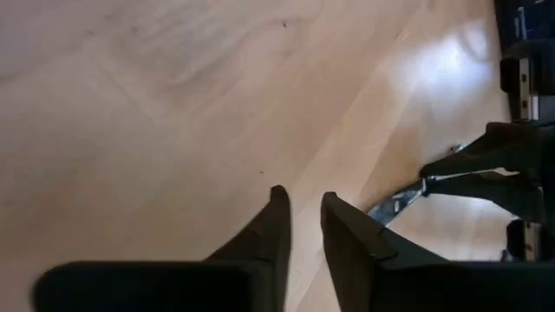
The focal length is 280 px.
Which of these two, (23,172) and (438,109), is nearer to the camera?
(23,172)

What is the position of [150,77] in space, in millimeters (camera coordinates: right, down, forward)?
(-42, -26, 90)

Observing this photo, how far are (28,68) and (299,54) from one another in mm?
101

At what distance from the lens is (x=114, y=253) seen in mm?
85

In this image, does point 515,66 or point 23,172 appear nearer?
point 23,172

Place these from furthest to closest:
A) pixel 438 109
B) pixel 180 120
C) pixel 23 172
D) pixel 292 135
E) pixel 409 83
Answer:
pixel 438 109 > pixel 409 83 > pixel 292 135 > pixel 180 120 > pixel 23 172

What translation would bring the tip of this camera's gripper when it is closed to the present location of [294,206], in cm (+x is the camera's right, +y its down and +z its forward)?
(-0.3, 0.4, 2.7)

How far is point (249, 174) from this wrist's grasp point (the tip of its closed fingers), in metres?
0.027

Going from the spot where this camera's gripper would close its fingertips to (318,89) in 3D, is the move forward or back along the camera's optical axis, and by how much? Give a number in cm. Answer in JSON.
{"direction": "forward", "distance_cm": 3.5}

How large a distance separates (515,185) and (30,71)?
0.957 feet

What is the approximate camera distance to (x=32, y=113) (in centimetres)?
7.1

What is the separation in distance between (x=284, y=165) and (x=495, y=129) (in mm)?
194

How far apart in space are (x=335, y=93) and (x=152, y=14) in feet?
0.316

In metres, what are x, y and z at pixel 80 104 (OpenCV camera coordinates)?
(-0.056, -0.015, 0.078)

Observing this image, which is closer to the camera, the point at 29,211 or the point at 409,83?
the point at 29,211

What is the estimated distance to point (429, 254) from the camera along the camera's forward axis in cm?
6.1

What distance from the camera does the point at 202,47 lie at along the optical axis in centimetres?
10.1

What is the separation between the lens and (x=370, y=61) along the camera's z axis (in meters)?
0.176

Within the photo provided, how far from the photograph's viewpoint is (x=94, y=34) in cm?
7.9

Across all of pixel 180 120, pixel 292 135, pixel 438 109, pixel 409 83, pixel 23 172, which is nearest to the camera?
pixel 23 172

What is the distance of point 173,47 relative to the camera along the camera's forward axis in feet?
0.309

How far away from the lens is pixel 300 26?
134mm

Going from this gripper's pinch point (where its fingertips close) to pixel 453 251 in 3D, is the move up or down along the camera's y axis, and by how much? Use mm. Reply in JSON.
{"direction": "down", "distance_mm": 81}

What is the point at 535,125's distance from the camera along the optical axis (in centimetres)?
20.8

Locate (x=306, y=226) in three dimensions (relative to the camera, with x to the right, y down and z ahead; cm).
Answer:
(1.4, 3.4, 14.2)

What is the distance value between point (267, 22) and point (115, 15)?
0.060 meters
